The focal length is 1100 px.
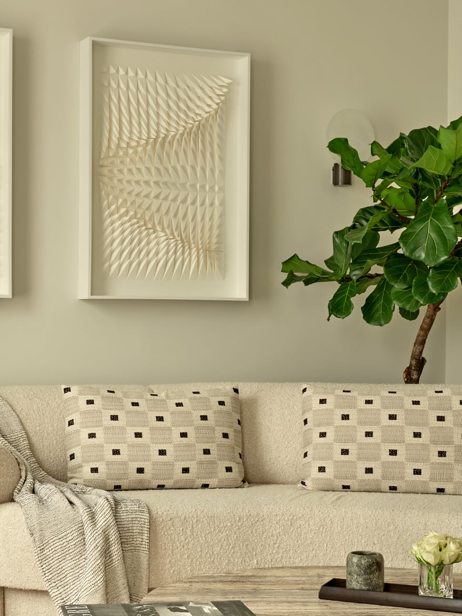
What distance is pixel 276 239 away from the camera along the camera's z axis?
16.0 feet

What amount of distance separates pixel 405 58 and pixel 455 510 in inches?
94.7

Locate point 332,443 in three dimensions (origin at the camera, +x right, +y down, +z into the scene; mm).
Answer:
(366, 492, 4018)

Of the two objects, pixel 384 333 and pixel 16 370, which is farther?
pixel 384 333

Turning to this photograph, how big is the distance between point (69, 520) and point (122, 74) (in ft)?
6.50

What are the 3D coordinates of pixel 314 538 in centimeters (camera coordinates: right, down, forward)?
(27, 75, 358)

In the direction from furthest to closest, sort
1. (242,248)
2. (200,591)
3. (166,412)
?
(242,248) → (166,412) → (200,591)

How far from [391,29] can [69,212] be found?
179 centimetres

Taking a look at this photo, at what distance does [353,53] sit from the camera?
5061 mm

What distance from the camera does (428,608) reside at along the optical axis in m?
2.37

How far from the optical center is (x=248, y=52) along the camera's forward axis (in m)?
4.80

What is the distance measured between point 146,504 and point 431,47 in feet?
9.29

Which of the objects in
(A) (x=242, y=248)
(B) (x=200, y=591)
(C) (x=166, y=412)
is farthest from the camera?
(A) (x=242, y=248)

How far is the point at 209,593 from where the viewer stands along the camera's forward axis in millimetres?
2379

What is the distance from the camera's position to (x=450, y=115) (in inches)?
209

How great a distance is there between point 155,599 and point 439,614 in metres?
0.60

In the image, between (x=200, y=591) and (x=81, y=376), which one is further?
(x=81, y=376)

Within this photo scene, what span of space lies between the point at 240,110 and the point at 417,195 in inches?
35.3

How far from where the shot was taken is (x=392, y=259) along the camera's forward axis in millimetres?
4259

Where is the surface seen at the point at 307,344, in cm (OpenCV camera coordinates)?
(33, 16, 492)

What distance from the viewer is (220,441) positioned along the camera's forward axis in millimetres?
3977

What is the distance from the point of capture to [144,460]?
3.83m

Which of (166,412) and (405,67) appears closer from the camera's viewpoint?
(166,412)
